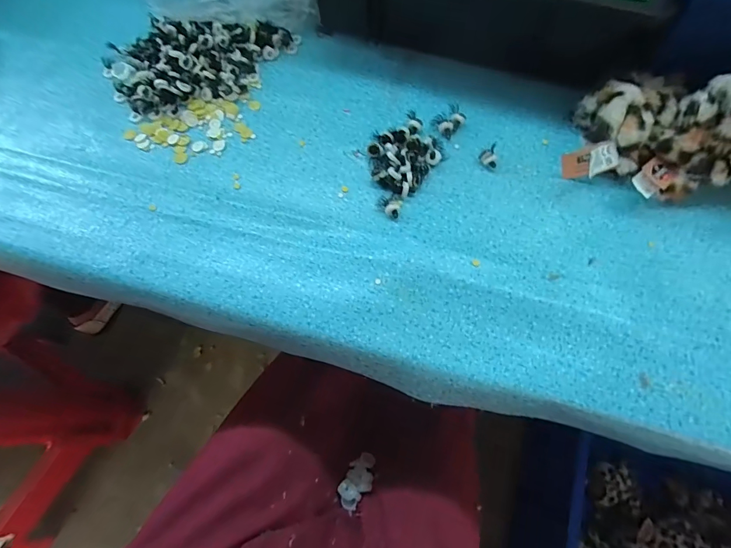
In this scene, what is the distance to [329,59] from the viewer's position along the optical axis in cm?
38.7

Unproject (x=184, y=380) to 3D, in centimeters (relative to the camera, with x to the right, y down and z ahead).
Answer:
(-46.6, 27.0, 101.1)

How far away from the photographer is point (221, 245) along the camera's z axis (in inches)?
12.34

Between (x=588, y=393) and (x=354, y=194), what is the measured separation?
22.4cm

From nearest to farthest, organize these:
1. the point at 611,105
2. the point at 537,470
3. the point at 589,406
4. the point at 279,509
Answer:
the point at 589,406 → the point at 611,105 → the point at 279,509 → the point at 537,470

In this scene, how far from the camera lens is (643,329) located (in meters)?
0.281

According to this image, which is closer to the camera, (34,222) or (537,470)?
(34,222)

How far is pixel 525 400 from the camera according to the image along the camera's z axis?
277 mm

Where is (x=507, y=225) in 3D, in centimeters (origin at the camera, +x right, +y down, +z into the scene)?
(11.3, -3.9, 31.7)

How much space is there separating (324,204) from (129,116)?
0.692ft

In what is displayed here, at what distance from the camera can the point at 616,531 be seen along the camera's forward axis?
33.16 inches

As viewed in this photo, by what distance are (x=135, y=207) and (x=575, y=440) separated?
74.6 centimetres

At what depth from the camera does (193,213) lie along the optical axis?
12.73 inches

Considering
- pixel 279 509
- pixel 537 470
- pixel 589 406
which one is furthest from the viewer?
pixel 537 470

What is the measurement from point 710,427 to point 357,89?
37.4 centimetres

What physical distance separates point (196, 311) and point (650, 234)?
1.176 ft

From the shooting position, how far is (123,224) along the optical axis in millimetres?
320

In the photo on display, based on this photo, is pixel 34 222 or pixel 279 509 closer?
pixel 34 222

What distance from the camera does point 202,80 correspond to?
362mm

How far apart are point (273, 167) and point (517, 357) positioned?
248 mm

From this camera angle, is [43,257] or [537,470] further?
[537,470]

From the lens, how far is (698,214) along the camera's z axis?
31.9 cm

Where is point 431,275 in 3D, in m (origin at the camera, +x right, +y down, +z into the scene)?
(0.049, 0.000, 0.297)
